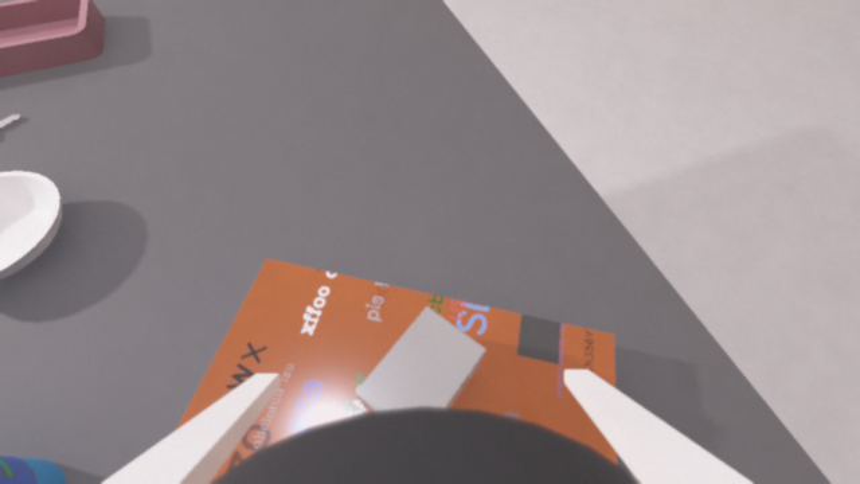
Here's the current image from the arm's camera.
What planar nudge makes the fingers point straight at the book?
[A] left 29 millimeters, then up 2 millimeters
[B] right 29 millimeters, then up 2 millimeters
[A] left 29 millimeters, then up 2 millimeters
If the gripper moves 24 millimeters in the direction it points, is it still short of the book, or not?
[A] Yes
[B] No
[A] Yes
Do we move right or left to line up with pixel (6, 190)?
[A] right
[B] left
[B] left
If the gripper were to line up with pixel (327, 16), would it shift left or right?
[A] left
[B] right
[A] left
